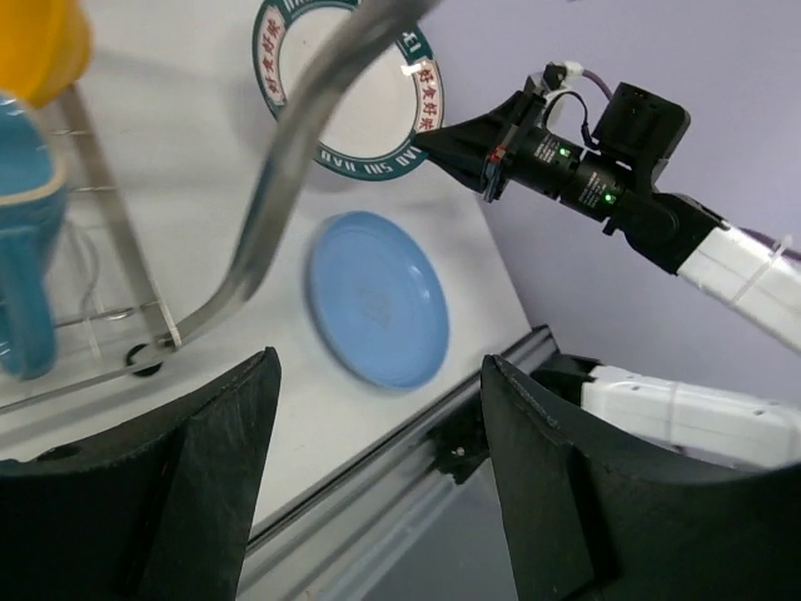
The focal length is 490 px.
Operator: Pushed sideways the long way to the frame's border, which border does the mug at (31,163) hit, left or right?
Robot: Right.
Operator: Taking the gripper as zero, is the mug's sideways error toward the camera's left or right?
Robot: Left.
